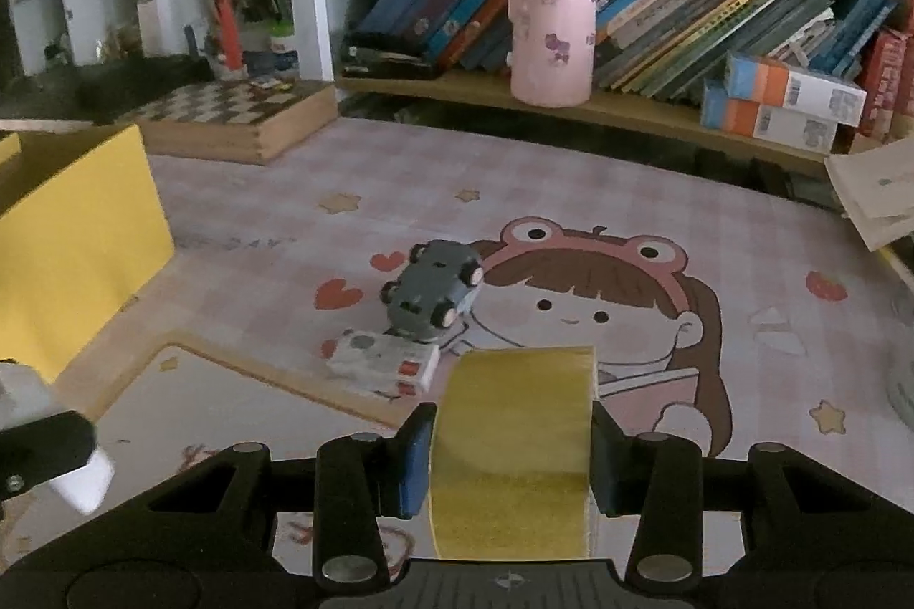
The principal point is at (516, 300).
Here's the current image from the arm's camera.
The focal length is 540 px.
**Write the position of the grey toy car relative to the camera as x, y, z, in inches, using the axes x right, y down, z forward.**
(-1.5, 0.1, 11.2)

